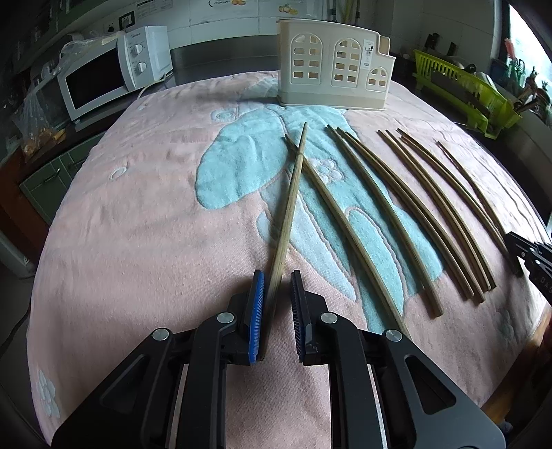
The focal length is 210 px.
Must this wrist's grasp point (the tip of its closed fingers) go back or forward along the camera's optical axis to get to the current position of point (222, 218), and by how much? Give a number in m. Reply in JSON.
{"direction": "forward", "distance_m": 0.026}

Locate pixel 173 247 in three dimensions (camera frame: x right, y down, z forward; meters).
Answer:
(-0.076, 0.018, 0.139)

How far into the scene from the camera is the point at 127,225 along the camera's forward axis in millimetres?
151

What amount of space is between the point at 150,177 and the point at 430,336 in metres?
0.28

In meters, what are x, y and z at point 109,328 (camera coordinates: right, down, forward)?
(-0.114, 0.071, 0.097)

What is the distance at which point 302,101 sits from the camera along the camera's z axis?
0.29 meters

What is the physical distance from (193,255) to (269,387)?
97mm

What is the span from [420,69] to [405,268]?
3.038 ft

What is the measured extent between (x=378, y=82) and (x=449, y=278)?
1.023 feet

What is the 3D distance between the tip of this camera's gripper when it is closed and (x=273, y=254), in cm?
1.8

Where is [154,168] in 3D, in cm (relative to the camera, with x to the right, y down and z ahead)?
(-13.4, -5.9, 19.7)

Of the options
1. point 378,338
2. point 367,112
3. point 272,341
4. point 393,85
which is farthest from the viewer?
point 393,85

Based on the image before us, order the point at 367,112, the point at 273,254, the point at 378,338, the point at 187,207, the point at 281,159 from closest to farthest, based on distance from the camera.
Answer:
1. the point at 378,338
2. the point at 273,254
3. the point at 187,207
4. the point at 281,159
5. the point at 367,112

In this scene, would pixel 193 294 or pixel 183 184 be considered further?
pixel 183 184

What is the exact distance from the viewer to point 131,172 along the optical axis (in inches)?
7.70

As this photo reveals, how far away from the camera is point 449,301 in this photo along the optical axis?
11.2 cm

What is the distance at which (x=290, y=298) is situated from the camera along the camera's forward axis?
0.12 meters

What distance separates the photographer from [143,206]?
6.44 inches

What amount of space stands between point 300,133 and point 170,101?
30.6cm

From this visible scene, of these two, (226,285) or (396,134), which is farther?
(396,134)

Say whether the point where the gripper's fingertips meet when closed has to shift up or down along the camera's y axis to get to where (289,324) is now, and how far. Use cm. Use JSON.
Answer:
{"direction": "down", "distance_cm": 2.3}

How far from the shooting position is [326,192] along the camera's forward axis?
0.567ft

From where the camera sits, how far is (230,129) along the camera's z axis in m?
0.24

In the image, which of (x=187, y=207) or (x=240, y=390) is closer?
(x=240, y=390)

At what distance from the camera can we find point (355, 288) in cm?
12.6

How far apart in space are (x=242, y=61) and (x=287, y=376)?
995mm

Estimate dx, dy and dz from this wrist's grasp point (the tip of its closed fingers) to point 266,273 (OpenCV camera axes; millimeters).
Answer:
(-7, -3, 0)
